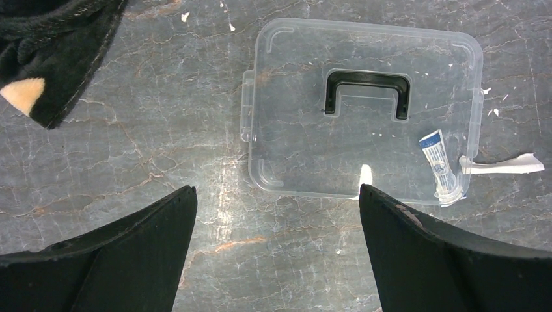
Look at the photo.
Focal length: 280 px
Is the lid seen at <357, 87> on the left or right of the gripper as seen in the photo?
Pretty sure it's right.
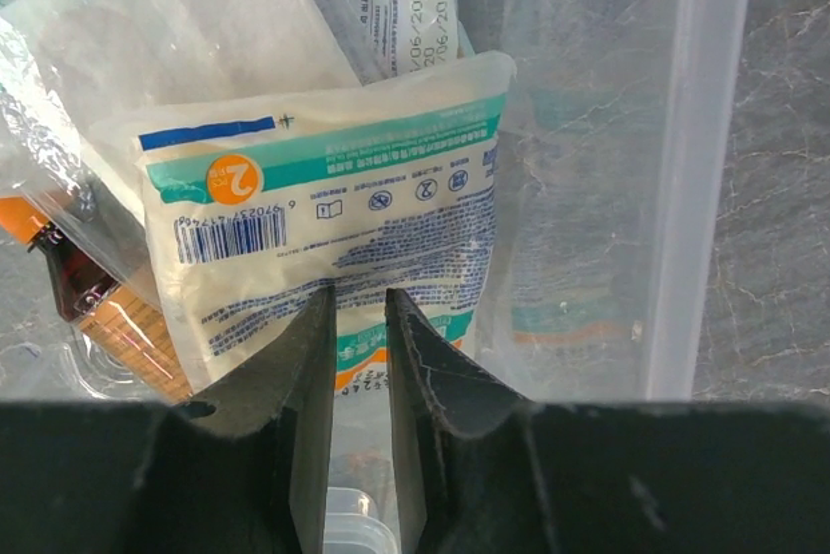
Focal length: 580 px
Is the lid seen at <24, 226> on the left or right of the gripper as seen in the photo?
Pretty sure it's left.
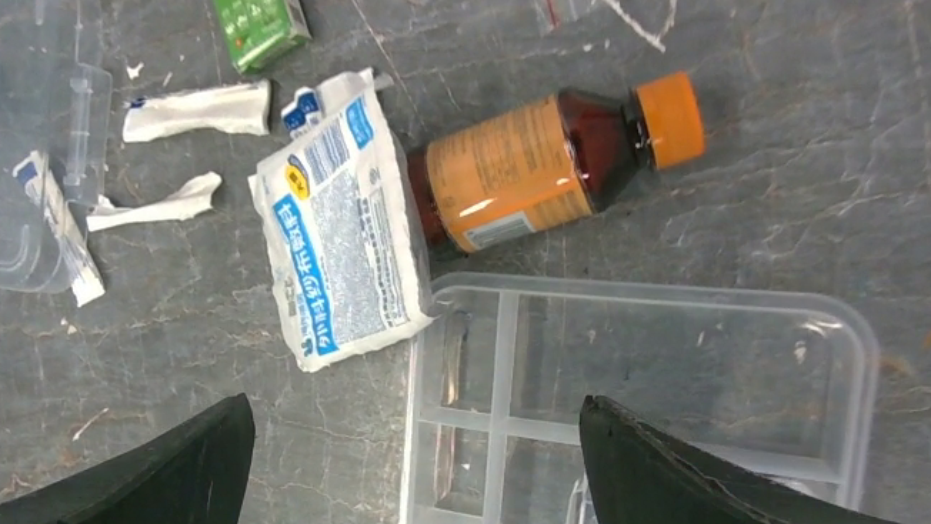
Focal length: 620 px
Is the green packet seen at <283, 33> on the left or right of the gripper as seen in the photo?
Pretty sure it's left.
